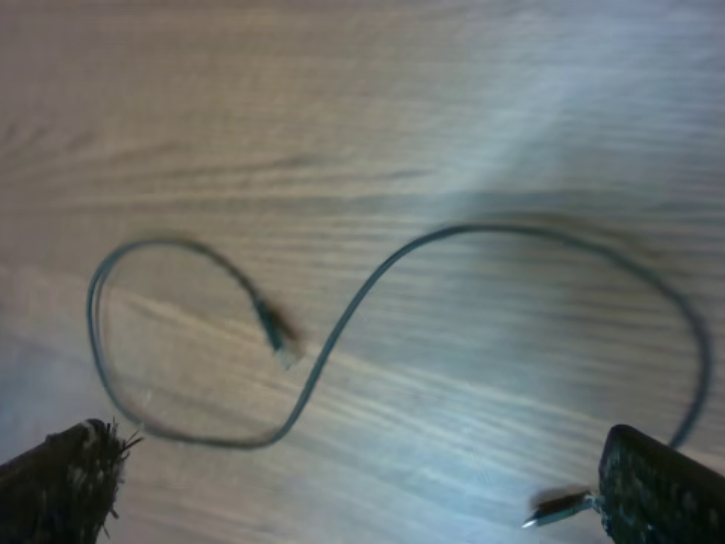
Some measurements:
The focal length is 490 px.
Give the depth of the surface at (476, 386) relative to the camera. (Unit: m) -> 0.288 m
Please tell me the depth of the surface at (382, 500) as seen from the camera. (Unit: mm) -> 332 mm
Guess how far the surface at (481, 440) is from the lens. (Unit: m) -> 0.294 m
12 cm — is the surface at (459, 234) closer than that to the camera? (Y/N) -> N
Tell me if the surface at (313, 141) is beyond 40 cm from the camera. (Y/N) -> N
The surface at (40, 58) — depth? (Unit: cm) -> 37.0 cm
